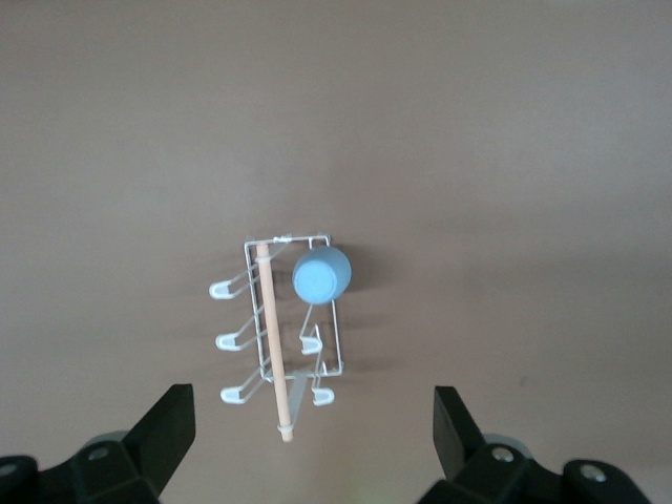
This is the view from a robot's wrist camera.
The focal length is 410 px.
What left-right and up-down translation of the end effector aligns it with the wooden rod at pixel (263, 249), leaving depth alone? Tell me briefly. About 7.8 cm left and 4.3 cm up.
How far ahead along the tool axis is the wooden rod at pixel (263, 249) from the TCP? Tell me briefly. 31.1 cm from the fingertips.
